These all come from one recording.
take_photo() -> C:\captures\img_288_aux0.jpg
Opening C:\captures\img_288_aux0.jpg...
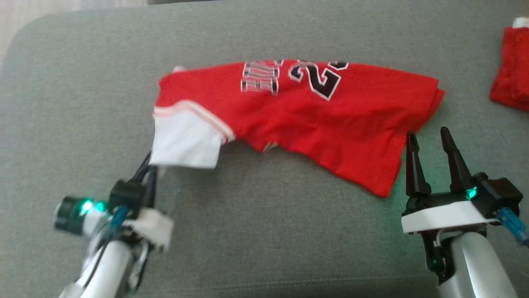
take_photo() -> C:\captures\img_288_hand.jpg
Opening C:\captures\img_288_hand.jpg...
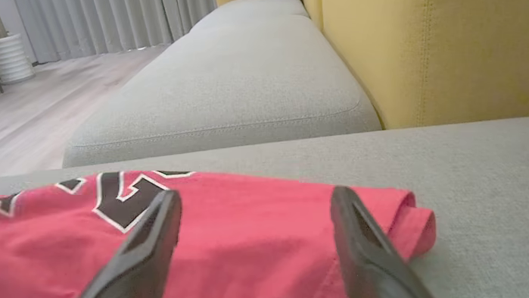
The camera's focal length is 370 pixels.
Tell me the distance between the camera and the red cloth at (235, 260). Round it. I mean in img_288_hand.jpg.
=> Its depth is about 19 cm.
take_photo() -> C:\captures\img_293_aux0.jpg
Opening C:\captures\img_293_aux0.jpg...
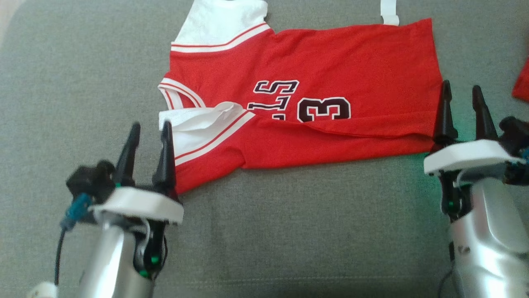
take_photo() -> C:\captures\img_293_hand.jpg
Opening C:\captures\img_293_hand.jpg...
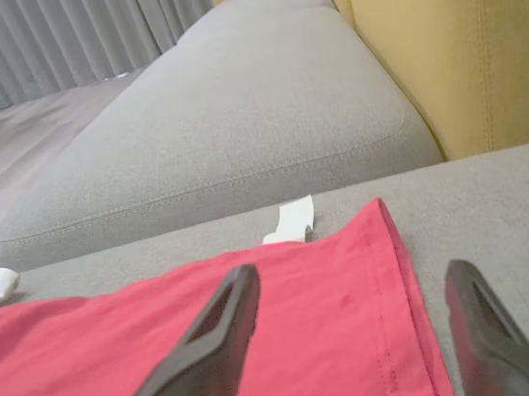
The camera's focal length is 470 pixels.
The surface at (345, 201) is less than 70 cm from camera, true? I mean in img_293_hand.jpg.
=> Yes
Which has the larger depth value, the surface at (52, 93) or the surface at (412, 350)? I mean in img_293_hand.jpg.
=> The more distant is the surface at (52, 93).
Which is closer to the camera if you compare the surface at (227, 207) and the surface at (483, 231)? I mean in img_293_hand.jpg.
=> Looks like the surface at (483, 231).
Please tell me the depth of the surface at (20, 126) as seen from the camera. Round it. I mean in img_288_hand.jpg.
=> I'd estimate 198 cm.
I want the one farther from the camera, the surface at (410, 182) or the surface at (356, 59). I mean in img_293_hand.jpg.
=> The farther one is the surface at (356, 59).
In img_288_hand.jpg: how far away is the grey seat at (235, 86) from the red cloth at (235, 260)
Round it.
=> Best guess: 53 cm.
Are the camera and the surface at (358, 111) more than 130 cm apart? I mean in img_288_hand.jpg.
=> No
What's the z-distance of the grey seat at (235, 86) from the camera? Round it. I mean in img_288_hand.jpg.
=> About 69 cm.
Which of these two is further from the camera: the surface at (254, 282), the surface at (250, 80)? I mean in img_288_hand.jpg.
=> The surface at (250, 80) is further away.
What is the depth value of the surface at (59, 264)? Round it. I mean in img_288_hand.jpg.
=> It's about 21 cm away.
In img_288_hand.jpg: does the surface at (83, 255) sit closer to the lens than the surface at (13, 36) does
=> Yes
